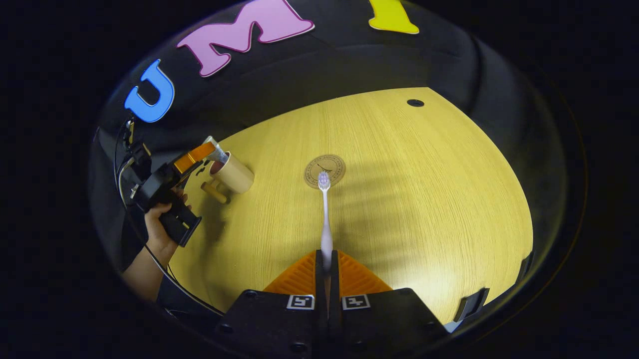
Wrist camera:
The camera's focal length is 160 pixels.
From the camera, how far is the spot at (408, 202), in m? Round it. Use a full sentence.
The spot at (408, 202) has a depth from the camera of 0.24 metres.

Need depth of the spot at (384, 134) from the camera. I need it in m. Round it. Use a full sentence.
Along the camera's viewing axis, the spot at (384, 134) is 0.35 metres out.

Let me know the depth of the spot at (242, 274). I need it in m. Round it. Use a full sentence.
Relative to the camera, the spot at (242, 274) sits at a depth of 0.25 metres.

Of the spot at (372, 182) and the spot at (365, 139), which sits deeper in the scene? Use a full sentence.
Of the spot at (372, 182) and the spot at (365, 139), the one farther from the camera is the spot at (365, 139).

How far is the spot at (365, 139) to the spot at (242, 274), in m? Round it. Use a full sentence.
The estimated distance from the spot at (242, 274) to the spot at (365, 139) is 0.44 metres.

